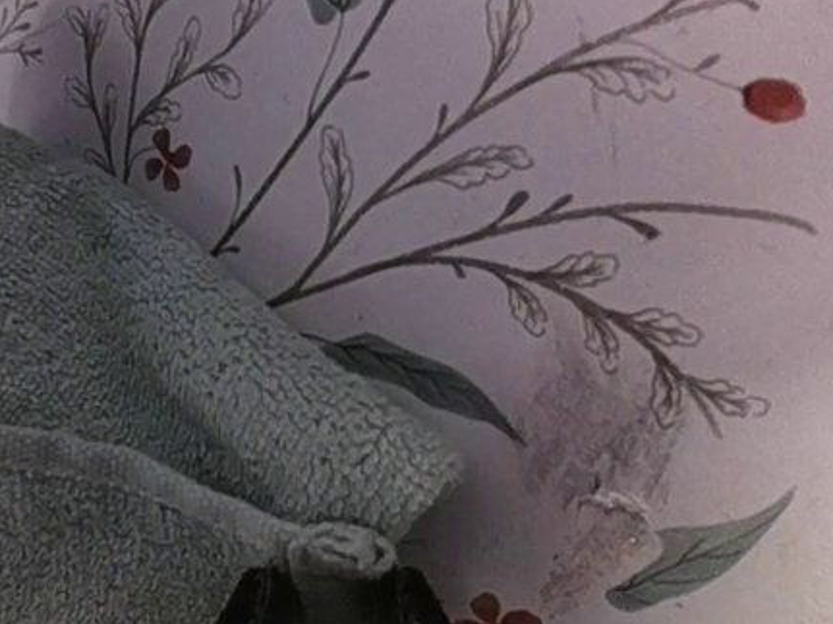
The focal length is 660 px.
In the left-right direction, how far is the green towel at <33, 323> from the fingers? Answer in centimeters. Just about 5.1 cm to the left.
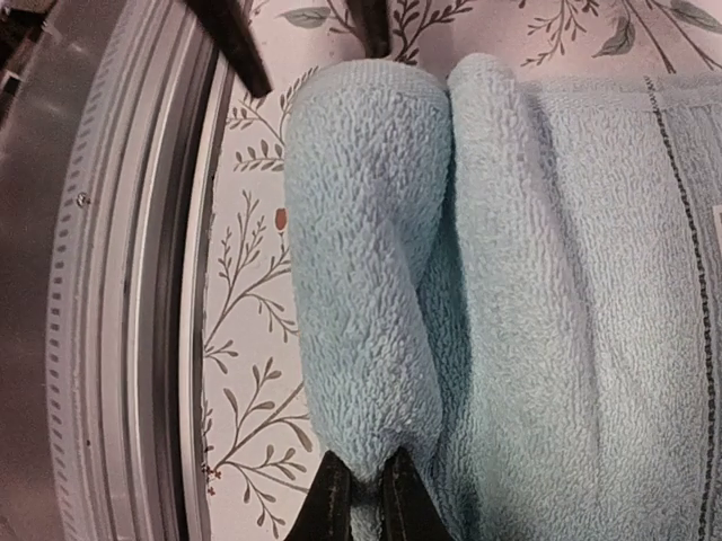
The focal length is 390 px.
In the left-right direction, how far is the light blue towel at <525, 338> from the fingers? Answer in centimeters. Just about 3.5 cm to the right.
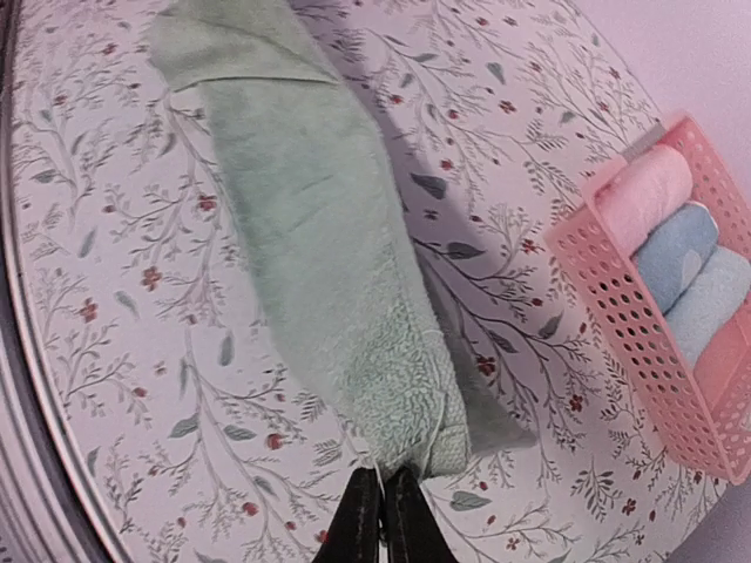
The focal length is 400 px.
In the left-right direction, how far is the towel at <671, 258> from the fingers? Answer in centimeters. Just about 24.8 cm to the right.
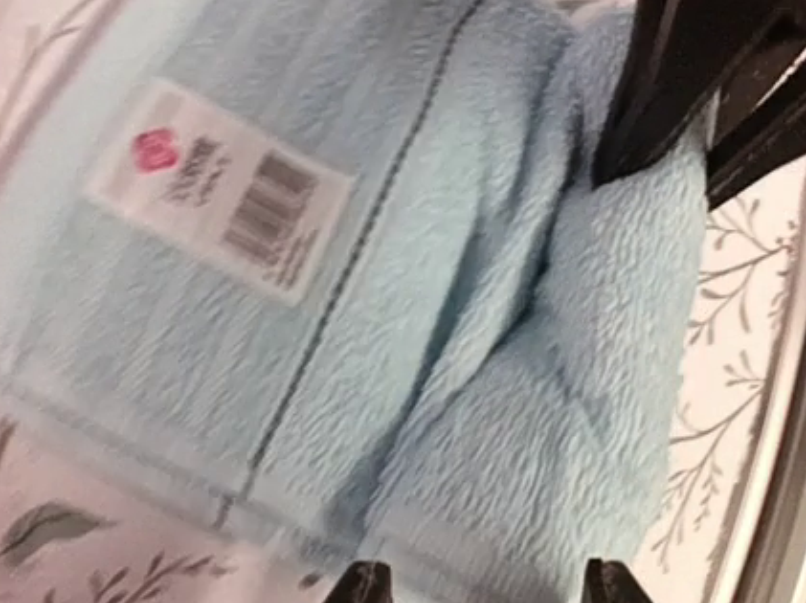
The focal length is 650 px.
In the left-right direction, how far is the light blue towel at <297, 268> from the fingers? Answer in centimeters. Just about 4.1 cm to the left.
